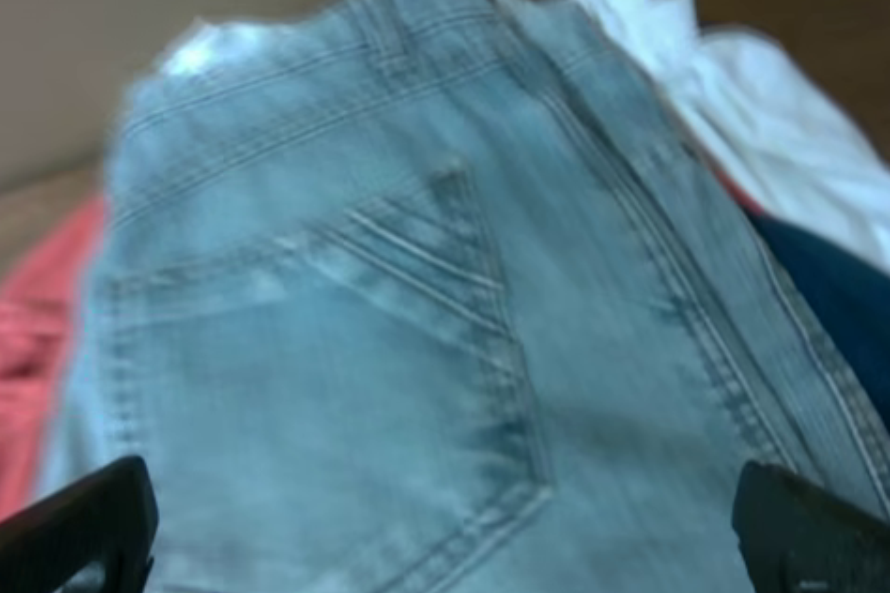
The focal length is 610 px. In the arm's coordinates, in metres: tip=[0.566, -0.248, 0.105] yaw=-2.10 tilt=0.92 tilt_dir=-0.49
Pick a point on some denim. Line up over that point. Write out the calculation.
Denim: pixel (453, 349)
Where the gripper would land: (473, 532)
Offset right in the picture ≈ -0.006 m
Offset up in the picture ≈ 0.050 m
Picture right, in the arm's axes = (cos(yaw), sin(yaw)) = (cos(-2.10), sin(-2.10)) = (-0.505, -0.863)
Picture up, in the arm's axes = (-sin(yaw), cos(yaw)) = (0.863, -0.505)
Move = offset right · picture right + offset up · picture up = -0.006 · (-0.505, -0.863) + 0.050 · (0.863, -0.505) = (0.046, -0.020) m
New position = tip + move = (0.566, -0.248) + (0.046, -0.020) = (0.612, -0.268) m
Distance to move = √(0.046² + (-0.020)²) = 0.050 m
Lined up before moving (within 0.02 m)? 0.050 ≥ 0.02, so no
